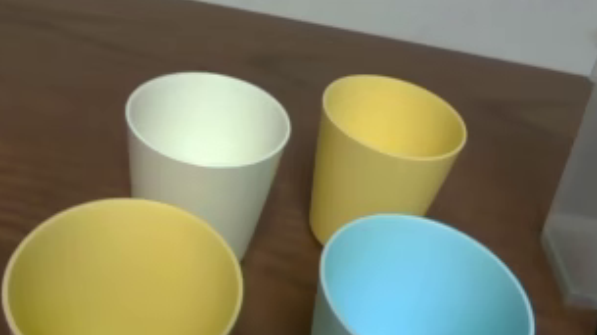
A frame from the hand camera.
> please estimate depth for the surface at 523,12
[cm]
about 56.9 cm
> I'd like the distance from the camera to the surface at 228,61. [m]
about 0.512 m
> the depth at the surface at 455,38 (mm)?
about 590 mm
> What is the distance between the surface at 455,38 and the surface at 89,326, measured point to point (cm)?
about 44.4 cm
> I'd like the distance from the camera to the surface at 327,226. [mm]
about 349 mm
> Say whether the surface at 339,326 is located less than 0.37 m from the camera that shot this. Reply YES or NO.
YES
